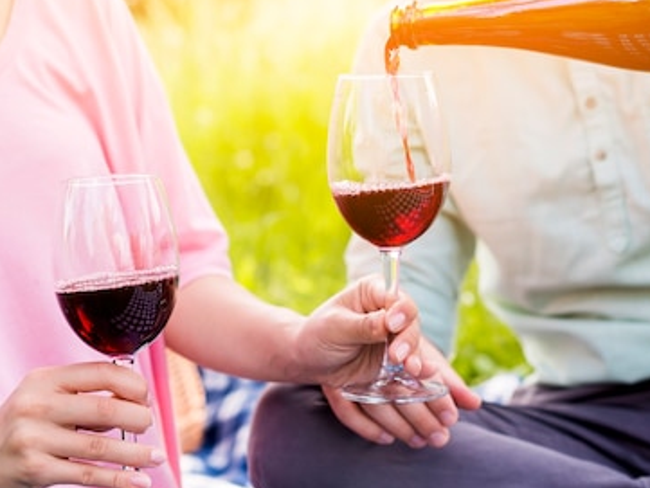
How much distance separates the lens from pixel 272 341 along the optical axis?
7.14ft

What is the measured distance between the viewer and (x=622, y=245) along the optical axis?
99.5 inches

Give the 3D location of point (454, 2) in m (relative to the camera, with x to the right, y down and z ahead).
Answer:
(0.19, -0.36, 2.19)

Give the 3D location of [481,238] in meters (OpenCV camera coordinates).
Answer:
(0.29, -0.01, 2.68)

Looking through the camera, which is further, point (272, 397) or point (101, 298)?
point (272, 397)

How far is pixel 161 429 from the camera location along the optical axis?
2319 mm

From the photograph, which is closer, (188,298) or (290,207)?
(188,298)

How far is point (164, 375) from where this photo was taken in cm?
232

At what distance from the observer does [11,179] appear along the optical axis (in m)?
2.10

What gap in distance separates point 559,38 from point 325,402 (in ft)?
2.29

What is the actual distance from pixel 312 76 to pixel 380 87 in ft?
13.1

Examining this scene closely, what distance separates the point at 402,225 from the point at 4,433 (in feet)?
2.17

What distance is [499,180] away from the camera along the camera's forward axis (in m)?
2.59

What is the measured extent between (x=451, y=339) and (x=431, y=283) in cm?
11

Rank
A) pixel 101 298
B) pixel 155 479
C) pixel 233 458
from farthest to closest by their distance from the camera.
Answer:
pixel 233 458
pixel 155 479
pixel 101 298

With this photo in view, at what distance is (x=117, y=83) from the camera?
2.28 m

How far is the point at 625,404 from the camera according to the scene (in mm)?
2566

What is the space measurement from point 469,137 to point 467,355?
183cm

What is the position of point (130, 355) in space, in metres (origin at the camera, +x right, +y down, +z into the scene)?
(-0.25, 0.14, 1.84)

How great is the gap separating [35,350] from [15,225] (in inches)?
7.1

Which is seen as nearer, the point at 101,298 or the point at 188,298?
the point at 101,298

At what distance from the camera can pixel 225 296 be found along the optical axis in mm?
2275

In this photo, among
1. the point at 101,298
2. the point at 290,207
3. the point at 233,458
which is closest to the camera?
the point at 101,298
